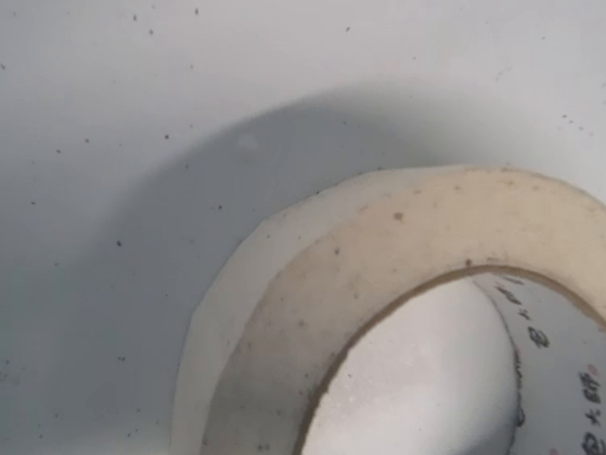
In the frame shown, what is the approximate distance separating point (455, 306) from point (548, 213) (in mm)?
44

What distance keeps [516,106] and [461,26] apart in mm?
24

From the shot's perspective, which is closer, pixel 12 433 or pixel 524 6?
pixel 12 433

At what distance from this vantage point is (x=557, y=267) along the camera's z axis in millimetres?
111

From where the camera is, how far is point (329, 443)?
0.141 meters

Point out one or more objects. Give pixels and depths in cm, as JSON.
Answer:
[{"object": "cream-beige masking-tape roll", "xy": [585, 398], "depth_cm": 13.6}]

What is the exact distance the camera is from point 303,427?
3.89 inches

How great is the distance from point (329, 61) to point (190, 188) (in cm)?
4.3

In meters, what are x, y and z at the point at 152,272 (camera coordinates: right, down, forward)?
(-0.035, 0.009, 0.121)

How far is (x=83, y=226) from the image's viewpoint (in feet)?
0.376

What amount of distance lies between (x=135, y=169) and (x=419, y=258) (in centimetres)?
6.2

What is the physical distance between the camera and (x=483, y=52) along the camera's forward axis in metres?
0.137

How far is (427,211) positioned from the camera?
102 millimetres

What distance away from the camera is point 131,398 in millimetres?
123

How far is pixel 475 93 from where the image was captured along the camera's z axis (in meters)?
0.138

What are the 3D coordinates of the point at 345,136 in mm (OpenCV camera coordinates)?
(9, -20, 130)

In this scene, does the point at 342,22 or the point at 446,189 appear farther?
the point at 342,22

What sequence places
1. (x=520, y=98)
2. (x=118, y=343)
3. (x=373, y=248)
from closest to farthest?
(x=373, y=248)
(x=118, y=343)
(x=520, y=98)
